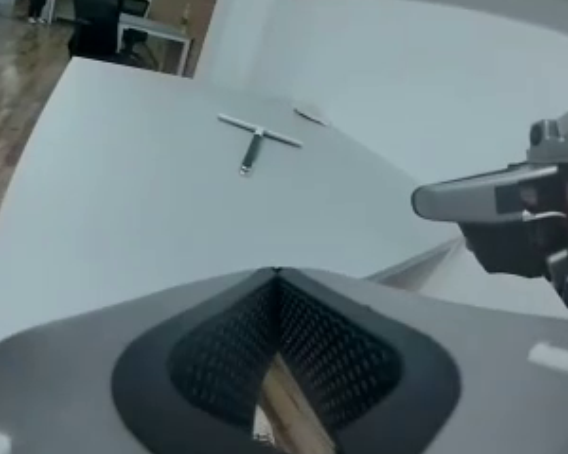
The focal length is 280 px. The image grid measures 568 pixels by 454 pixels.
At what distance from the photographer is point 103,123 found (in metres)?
0.500

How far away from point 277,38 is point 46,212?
5.159ft

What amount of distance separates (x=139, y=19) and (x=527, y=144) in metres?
3.600

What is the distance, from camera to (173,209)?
0.405m

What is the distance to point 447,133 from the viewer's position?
81.7cm

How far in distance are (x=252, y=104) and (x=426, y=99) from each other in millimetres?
635

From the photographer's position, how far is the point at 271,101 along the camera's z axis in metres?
1.166

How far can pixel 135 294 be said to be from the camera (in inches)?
11.31

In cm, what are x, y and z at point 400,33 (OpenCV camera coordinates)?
(45.4, -69.9, 85.5)

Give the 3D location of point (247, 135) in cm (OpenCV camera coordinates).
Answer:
(-9.8, -23.7, 71.7)

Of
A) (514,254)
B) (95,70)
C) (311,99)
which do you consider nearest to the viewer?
(514,254)

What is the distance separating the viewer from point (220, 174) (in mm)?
522

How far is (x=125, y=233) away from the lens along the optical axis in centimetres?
33.8

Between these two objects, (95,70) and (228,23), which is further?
(228,23)

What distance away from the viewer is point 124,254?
315mm

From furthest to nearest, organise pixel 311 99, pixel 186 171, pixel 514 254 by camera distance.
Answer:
pixel 311 99
pixel 186 171
pixel 514 254

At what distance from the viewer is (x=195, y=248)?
366 millimetres

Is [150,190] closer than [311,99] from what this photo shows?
Yes

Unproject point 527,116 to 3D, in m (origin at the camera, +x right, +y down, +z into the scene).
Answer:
(0.692, -0.259, 0.622)

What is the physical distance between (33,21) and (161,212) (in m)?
6.280

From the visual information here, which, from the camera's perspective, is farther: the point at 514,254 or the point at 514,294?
the point at 514,294

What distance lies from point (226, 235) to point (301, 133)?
2.008ft

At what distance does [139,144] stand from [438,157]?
0.871m
